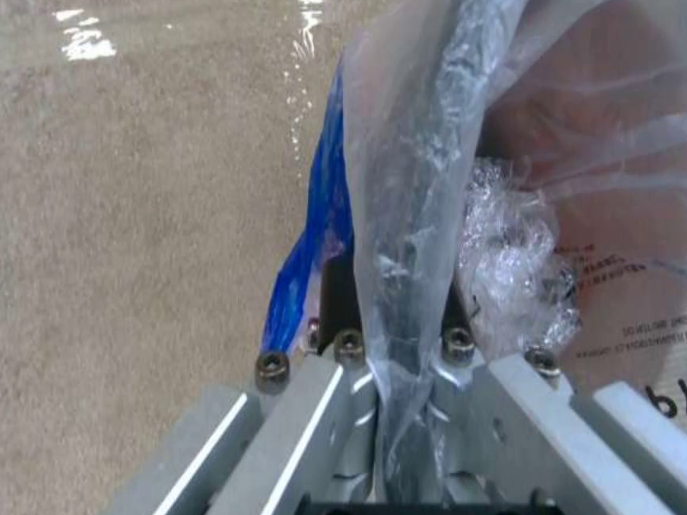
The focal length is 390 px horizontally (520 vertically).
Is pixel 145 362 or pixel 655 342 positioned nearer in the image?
pixel 655 342

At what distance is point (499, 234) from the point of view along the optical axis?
0.648 feet

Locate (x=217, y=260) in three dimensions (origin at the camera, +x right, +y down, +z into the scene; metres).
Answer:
(-0.140, 0.002, 0.428)

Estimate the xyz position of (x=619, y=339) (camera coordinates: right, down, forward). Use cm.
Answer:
(13.4, 3.0, 18.7)

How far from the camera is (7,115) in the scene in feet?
1.307

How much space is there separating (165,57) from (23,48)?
0.144 metres

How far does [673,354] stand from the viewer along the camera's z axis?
0.171 meters

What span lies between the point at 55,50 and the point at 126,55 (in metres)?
0.072

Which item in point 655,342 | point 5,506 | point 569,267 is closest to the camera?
point 655,342

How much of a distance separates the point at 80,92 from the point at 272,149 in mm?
210

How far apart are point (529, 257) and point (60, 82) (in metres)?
0.477

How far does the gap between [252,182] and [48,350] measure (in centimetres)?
24.6

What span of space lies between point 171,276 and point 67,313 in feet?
0.345

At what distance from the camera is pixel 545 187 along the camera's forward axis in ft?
0.667

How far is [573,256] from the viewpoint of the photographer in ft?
0.656

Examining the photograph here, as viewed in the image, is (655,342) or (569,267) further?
(569,267)

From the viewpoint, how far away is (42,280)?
1.294ft

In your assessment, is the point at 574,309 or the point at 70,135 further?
the point at 70,135

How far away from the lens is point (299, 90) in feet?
1.503

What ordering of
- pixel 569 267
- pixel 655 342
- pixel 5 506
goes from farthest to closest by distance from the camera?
1. pixel 5 506
2. pixel 569 267
3. pixel 655 342

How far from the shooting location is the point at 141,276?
1.353ft

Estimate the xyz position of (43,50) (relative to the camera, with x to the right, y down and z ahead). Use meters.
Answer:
(-0.325, -0.168, 0.409)

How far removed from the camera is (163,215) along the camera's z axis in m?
0.421
